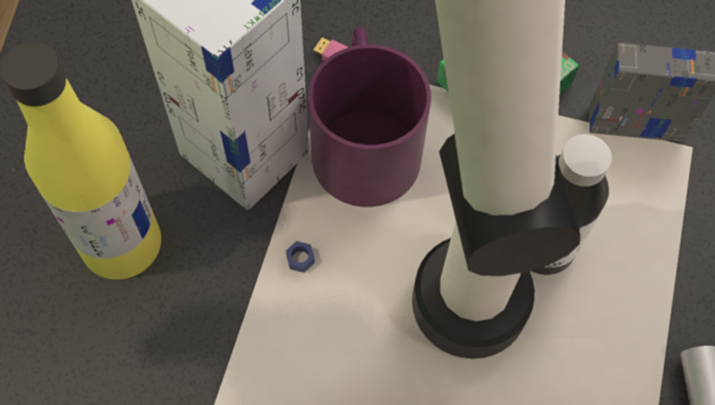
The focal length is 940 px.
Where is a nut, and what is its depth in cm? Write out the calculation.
Position in the image: (296, 249)
Endpoints: (296, 241), (304, 272)
Span in pixels = √((304 - 296)² + (272 - 241)²) = 32 px
Physical span ≈ 2.4 cm
Depth = focal length × physical span / span in pixels = 940 × 2.4 / 32 = 70.5 cm
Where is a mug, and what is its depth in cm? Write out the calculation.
Position in the image: (368, 114)
Endpoints: (352, 204), (378, 44)
Span in pixels = √((378 - 352)² + (204 - 44)²) = 162 px
Physical span ≈ 12.2 cm
Depth = focal length × physical span / span in pixels = 940 × 12.2 / 162 = 70.8 cm
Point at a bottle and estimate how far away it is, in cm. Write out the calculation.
Position in the image: (81, 167)
Endpoints: (36, 185), (119, 133)
Span in pixels = √((119 - 36)² + (185 - 133)²) = 98 px
Physical span ≈ 5.8 cm
Depth = focal length × physical span / span in pixels = 940 × 5.8 / 98 = 55.6 cm
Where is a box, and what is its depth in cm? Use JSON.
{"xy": [653, 92], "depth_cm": 69.0}
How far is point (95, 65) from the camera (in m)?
0.772
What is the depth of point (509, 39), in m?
0.343
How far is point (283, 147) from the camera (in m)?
0.692
